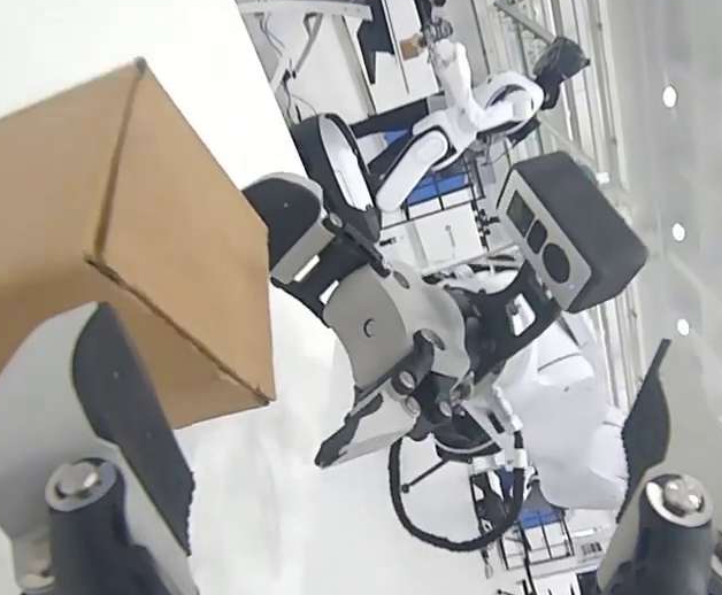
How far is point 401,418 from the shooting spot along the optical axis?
0.252m

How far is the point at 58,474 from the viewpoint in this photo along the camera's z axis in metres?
0.077

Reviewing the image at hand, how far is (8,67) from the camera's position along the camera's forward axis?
0.229 m

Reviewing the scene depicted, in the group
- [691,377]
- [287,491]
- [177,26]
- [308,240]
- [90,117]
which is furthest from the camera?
[177,26]

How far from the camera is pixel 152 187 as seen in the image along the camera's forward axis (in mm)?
147

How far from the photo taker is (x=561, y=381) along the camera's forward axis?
0.359 metres

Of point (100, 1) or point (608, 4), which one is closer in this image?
point (100, 1)

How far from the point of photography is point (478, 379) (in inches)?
12.32

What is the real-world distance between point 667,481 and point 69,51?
0.309 metres

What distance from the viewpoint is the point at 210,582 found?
253 mm

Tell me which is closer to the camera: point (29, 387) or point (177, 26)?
point (29, 387)

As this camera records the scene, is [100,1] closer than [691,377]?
No

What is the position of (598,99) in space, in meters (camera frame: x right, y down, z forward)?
(2.495, -2.095, 5.701)

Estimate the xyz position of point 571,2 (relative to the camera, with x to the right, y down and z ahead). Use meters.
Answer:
(2.092, -2.946, 5.401)

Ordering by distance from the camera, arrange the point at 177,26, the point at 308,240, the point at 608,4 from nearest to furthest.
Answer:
1. the point at 308,240
2. the point at 177,26
3. the point at 608,4

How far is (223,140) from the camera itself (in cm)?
43.8

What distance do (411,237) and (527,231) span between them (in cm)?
498.1

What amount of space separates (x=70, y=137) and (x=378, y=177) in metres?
2.897

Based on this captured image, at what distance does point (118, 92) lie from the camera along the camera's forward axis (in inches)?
5.97

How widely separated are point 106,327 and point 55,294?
0.090 feet

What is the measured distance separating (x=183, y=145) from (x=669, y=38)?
6377mm

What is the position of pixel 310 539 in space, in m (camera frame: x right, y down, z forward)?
(-0.035, 0.168, 0.376)

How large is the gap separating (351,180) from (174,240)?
8.678 ft
